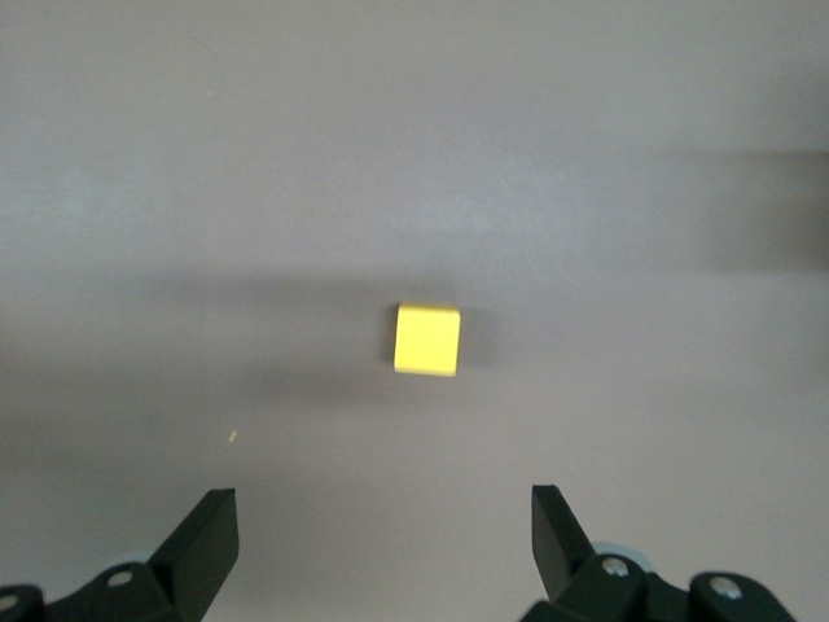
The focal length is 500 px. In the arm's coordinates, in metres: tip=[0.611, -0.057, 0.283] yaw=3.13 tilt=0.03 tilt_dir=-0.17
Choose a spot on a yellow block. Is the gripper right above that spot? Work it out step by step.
Yellow block: pixel (428, 342)
Spot straight below the gripper: (409, 354)
Error right in the picture ≈ 0.015 m
Error up in the picture ≈ 0.009 m
Picture right, in the arm's axes = (cos(yaw), sin(yaw)) = (cos(3.13), sin(3.13)) = (-1.000, 0.012)
Picture up, in the arm's axes = (-sin(yaw), cos(yaw)) = (-0.012, -1.000)
Move = error right * picture right + error up * picture up = 0.015 * (-1.000, 0.012) + 0.009 * (-0.012, -1.000) = (-0.015, -0.009) m
New position = tip + move = (0.611, -0.057) + (-0.015, -0.009) = (0.596, -0.066) m
Distance to move = sqrt((-0.015)^2 + (-0.009)^2) = 0.017 m
Lined up (within 0.02 m)? 0.017 < 0.02, so yes
